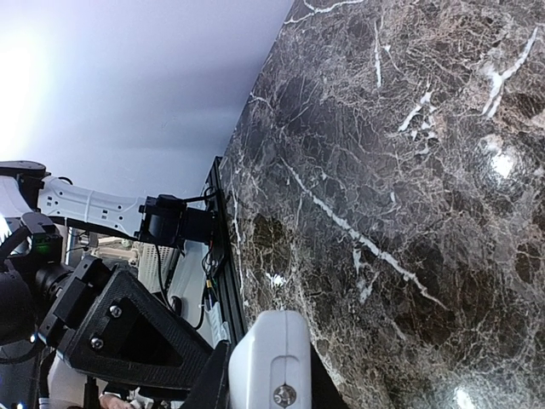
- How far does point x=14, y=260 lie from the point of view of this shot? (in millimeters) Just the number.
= 188
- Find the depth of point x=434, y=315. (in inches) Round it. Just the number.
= 6
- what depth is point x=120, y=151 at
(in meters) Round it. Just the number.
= 0.63
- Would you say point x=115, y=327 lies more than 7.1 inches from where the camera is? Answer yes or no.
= No.
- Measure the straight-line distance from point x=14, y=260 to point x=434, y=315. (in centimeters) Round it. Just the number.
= 32
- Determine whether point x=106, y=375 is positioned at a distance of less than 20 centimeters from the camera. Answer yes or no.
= Yes.
